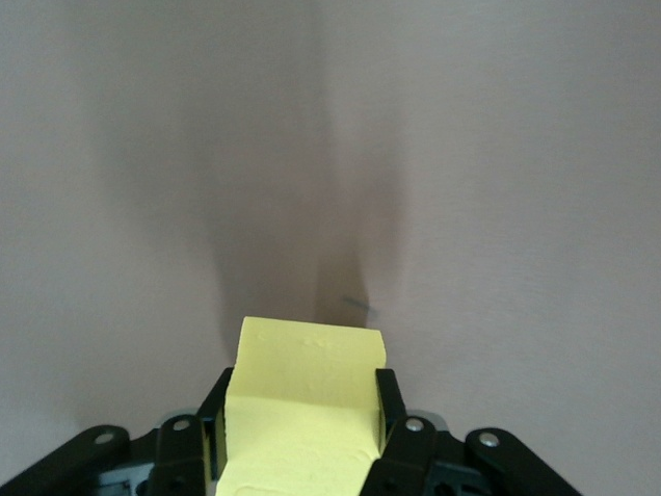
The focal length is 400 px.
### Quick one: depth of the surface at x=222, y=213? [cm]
19.6 cm.

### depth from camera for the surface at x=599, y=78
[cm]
16.4 cm.

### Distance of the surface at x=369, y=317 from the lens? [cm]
20.1 cm.

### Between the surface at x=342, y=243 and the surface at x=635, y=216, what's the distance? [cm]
13.1 cm.

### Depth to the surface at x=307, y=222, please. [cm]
19.3 cm.

